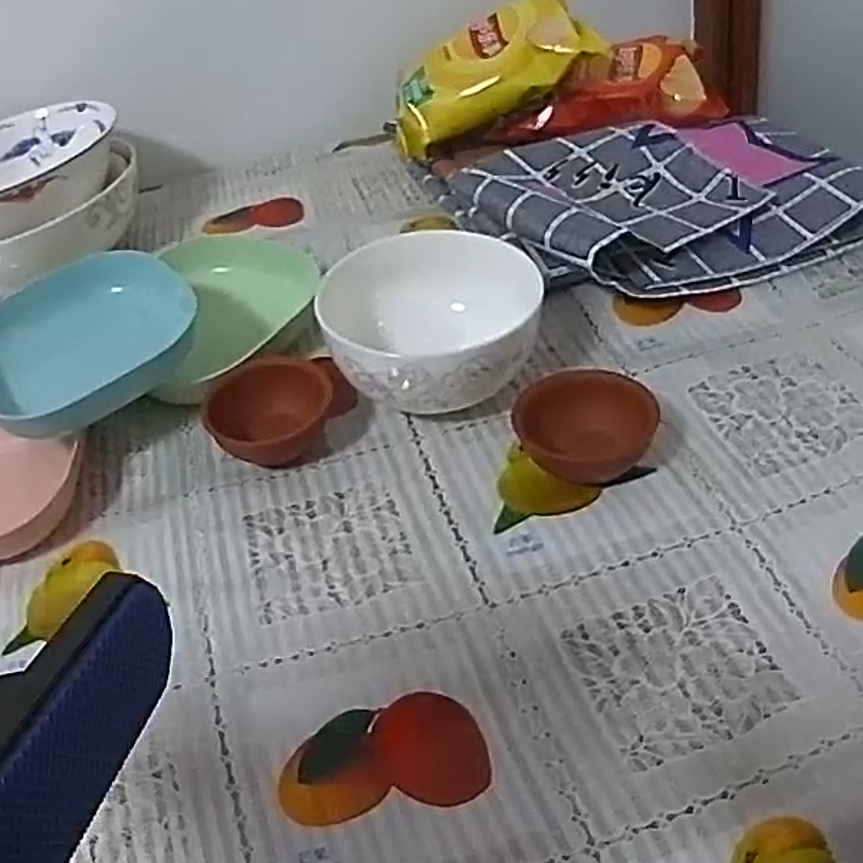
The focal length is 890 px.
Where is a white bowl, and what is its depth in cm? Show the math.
Location: (430, 315)
Endpoints: (332, 355), (544, 284)
Apparent size = √((544 - 332)² + (355 - 284)²) = 224 px
Physical size ≈ 12.1 cm
Depth = focal length × physical size / apparent size = 890 × 12.1 / 224 = 48.1 cm
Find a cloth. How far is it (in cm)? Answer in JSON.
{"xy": [660, 207], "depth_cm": 58.9}
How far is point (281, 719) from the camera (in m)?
0.319
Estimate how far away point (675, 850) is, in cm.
27.4
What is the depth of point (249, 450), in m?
0.421
